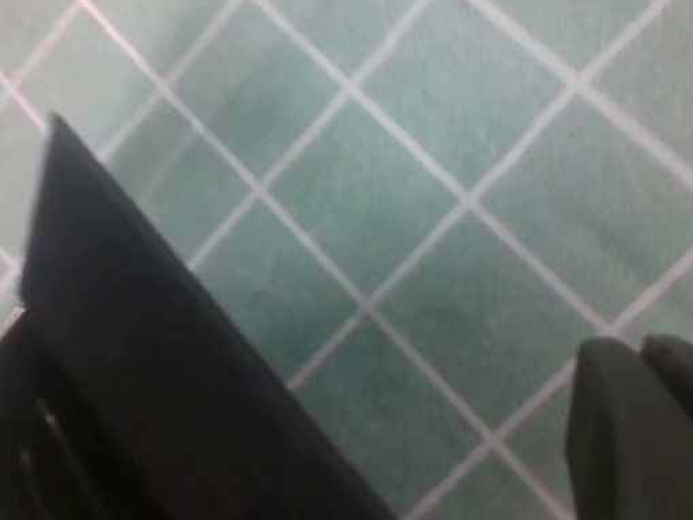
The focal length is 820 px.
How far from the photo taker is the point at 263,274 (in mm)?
274

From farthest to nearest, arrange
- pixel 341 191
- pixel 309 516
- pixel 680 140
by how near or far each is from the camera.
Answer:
pixel 341 191 > pixel 680 140 > pixel 309 516

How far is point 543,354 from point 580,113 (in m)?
0.070

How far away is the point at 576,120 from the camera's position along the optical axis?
0.242 m

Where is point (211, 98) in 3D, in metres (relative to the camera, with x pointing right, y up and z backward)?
(-0.048, 0.057, -0.290)

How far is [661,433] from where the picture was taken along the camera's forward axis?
8.0 centimetres

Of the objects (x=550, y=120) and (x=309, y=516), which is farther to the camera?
(x=550, y=120)

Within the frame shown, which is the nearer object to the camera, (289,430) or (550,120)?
(289,430)

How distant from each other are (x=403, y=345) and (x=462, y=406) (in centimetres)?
2.5

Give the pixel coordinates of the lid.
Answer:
[164, 370]

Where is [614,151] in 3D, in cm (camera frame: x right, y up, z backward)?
(7.6, 3.1, -23.7)

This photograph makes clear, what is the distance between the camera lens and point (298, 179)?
273 millimetres

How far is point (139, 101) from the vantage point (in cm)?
30.2

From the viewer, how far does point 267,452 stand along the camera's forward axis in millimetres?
195

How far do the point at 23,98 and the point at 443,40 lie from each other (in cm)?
16.9

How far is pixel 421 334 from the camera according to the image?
25.1 centimetres

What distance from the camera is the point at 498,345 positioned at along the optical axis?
0.795 feet

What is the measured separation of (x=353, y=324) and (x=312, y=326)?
0.014 metres
